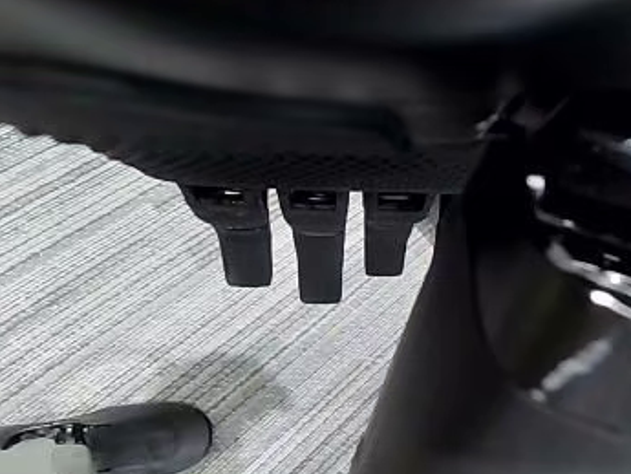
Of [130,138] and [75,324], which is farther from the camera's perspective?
[75,324]

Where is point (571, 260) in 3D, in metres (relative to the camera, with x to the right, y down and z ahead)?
(0.032, 0.003, 0.064)

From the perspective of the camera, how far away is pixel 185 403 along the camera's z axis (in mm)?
615

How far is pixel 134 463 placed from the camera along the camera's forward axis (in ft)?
1.754

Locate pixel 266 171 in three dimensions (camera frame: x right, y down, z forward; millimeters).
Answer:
(-7, -10, 84)

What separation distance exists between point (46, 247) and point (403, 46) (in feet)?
2.074

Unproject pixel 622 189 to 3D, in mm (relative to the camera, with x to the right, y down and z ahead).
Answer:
(40, -6, 67)

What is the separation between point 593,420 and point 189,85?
0.065m

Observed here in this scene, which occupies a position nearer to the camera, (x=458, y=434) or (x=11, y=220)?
(x=458, y=434)

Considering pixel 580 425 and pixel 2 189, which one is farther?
pixel 2 189

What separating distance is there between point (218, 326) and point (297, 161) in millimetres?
577

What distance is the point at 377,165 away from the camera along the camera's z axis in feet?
0.268

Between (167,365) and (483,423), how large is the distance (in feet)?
1.922

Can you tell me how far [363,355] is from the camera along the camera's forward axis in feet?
2.176

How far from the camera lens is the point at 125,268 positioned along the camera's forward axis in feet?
2.085

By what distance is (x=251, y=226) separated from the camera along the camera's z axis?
0.133 metres

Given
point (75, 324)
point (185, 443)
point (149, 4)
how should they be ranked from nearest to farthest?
point (149, 4) → point (185, 443) → point (75, 324)

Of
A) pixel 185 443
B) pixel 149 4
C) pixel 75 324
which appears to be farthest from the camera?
pixel 75 324

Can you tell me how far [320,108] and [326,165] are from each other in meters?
0.016

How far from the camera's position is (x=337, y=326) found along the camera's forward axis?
0.665 metres

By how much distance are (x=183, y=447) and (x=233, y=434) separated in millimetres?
76

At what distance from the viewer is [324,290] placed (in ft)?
0.632

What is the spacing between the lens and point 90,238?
636mm
